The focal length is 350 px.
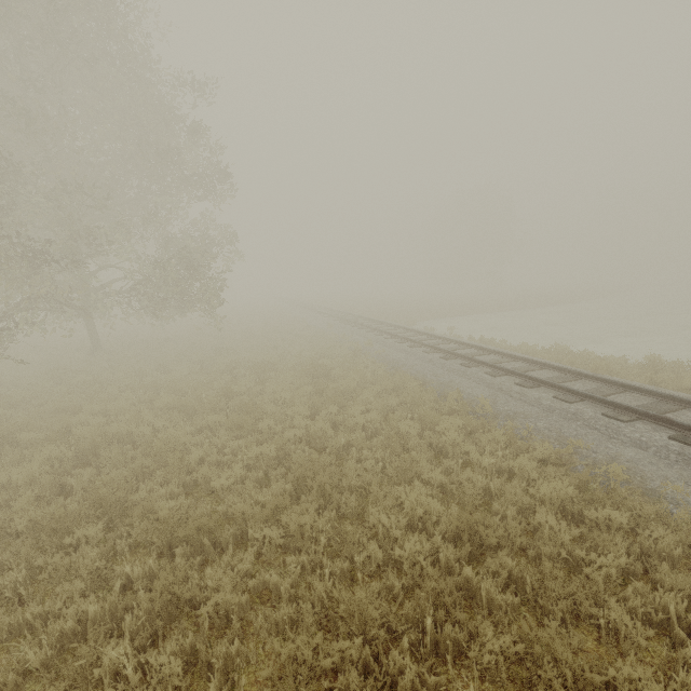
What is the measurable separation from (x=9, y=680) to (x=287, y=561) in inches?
110

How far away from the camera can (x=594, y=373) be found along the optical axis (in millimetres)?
11180

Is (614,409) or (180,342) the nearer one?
(614,409)

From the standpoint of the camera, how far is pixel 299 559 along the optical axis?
15.3 ft

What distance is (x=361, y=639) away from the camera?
11.2ft

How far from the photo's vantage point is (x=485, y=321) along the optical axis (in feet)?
95.1

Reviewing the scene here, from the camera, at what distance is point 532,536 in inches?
203

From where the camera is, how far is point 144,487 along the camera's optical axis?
6.23 m

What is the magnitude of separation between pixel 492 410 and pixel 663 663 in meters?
5.52

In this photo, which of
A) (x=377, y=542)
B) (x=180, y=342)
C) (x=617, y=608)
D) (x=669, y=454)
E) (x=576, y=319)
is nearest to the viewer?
(x=617, y=608)

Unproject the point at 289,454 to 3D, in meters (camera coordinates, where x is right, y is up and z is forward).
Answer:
(-1.22, -2.37, 7.55)

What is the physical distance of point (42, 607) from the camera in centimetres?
430

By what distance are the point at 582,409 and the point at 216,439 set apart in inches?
334

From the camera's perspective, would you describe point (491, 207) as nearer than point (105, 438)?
No

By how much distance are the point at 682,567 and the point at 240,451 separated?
7462mm

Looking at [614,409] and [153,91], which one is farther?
[153,91]

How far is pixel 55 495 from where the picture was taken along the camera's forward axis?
6.43 m

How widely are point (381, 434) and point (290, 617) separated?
14.9ft

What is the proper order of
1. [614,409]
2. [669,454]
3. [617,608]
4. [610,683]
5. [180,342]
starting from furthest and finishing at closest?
[180,342]
[614,409]
[669,454]
[617,608]
[610,683]

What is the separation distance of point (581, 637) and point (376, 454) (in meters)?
3.97
